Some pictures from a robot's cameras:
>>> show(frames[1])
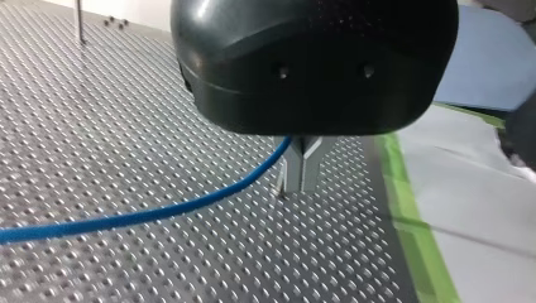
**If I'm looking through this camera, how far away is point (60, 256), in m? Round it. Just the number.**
0.35

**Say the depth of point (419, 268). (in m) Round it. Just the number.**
0.44

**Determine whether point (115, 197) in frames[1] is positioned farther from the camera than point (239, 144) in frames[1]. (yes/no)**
No

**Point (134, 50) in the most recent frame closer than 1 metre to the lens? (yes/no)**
Yes

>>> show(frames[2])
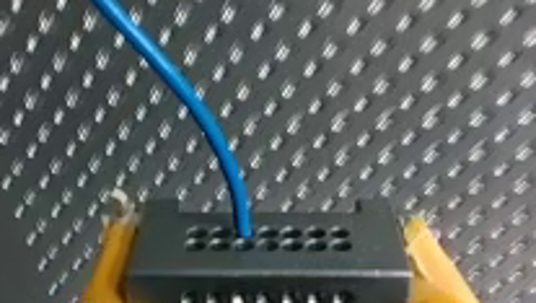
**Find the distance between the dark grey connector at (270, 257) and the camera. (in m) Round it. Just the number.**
0.12

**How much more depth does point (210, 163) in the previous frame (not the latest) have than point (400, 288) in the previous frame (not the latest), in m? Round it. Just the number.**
0.10

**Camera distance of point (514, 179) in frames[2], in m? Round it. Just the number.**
0.36

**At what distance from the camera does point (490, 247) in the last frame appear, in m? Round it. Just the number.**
0.39

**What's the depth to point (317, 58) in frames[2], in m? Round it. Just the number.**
0.33

